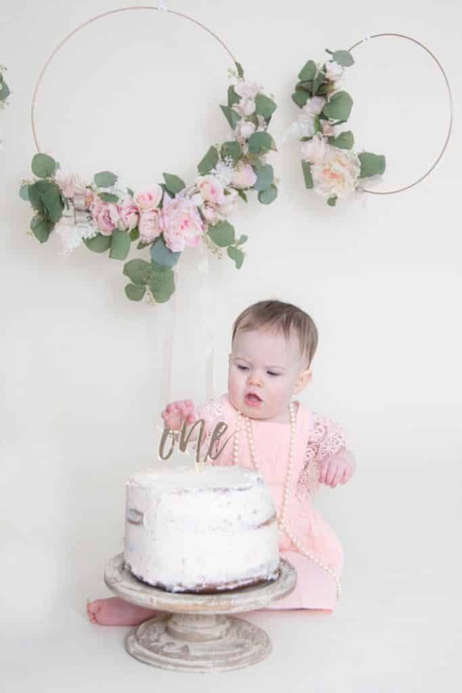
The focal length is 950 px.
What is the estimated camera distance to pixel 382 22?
3.20 metres

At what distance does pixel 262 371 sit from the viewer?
7.55 feet

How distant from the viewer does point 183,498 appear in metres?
1.79

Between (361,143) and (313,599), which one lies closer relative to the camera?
(313,599)

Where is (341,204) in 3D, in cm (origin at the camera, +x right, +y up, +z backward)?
(37, 48, -319)

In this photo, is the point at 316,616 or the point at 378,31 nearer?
the point at 316,616

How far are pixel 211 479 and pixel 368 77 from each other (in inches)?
71.3

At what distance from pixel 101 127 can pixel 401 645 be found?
1.88 metres

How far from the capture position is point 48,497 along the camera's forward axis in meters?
3.01

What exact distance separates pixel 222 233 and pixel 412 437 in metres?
0.98

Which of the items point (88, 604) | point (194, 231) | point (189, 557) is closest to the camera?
point (189, 557)

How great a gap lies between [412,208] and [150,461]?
4.01ft

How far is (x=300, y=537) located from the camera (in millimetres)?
2309

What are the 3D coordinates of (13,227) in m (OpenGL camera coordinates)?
(-0.70, 0.38, -3.07)

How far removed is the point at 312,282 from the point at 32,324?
93cm

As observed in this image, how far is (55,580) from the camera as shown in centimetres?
241

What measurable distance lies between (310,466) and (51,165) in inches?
45.7

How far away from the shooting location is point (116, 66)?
3086mm

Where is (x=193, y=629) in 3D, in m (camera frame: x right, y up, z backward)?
(-0.07, -0.56, -1.88)

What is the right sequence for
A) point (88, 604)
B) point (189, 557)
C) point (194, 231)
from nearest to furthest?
point (189, 557), point (88, 604), point (194, 231)

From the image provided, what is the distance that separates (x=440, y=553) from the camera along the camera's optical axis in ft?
8.80

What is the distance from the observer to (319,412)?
3195 millimetres

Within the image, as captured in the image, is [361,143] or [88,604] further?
[361,143]
